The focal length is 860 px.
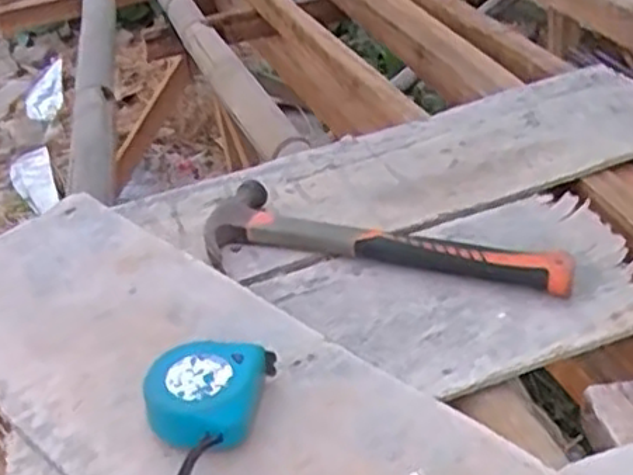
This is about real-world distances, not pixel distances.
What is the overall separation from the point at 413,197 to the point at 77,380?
1.228 ft

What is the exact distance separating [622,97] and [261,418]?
601mm

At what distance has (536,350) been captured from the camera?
0.643m

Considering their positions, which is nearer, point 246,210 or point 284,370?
point 284,370

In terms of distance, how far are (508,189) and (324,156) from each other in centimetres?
21.5

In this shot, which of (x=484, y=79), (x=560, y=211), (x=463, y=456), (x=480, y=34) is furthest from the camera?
(x=480, y=34)

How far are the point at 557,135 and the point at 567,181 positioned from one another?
0.307 ft

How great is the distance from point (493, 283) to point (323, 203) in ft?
0.763

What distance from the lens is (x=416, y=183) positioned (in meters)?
0.886

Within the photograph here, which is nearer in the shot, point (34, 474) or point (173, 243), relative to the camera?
point (34, 474)

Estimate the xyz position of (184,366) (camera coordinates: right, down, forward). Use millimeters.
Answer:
(-93, 90, 602)

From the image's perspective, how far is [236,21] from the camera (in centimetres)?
161.3

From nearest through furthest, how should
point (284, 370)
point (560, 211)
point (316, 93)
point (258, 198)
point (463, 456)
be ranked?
point (463, 456)
point (284, 370)
point (560, 211)
point (258, 198)
point (316, 93)

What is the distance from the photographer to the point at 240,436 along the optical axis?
57.6 cm

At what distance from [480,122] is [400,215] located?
0.683 feet

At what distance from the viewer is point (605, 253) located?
0.723m

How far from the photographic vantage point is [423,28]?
1225 mm

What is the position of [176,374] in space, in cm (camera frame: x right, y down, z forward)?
(-9.8, 9.5, 59.7)

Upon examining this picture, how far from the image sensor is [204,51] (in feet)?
4.634

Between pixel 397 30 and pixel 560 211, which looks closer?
pixel 560 211

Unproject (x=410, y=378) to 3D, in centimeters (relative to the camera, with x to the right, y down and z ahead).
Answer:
(6.9, 10.3, 63.3)

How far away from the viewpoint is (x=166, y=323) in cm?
71.1

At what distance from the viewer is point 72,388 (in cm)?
65.7
